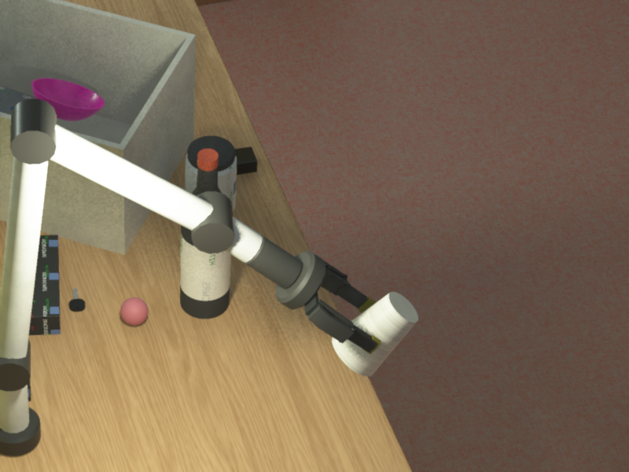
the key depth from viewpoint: 11.4 feet.
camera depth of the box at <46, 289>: 11.3 feet.
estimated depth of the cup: 10.3 feet.
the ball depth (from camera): 11.2 feet.
